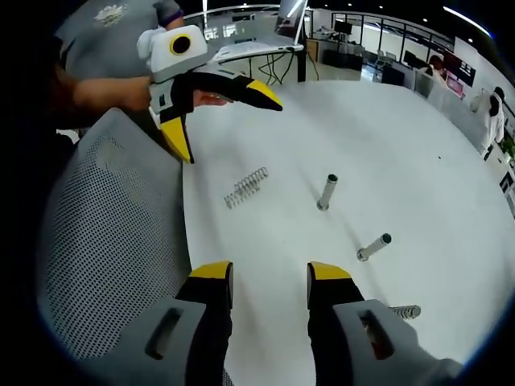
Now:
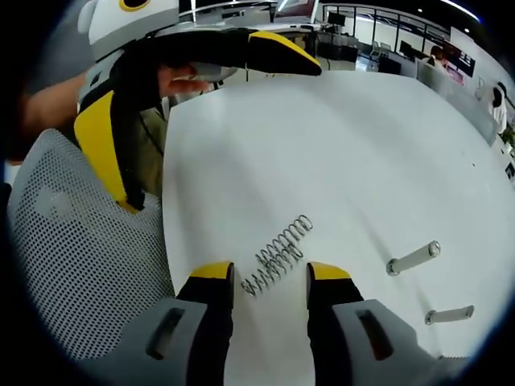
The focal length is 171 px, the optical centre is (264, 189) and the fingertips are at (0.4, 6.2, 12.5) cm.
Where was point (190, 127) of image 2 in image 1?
[207, 126]
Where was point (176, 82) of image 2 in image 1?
[204, 97]
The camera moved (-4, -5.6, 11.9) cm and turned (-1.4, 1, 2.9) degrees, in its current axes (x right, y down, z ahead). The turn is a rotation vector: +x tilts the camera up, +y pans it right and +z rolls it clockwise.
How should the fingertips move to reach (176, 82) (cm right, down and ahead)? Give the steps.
Match in image 1: (204, 97)
Lens distortion: too large to triangulate
Estimated depth ≈ 13.6 cm
Right of the camera ≈ -9.2 cm
Down from the camera ≈ -11.3 cm
Offset = (right, down, depth) - fingertips = (-9.2, -11.3, 13.6) - (0.4, 6.2, 12.5) = (-9.6, -17.5, 1.1) cm
Would closing now pinch that exact spot? no
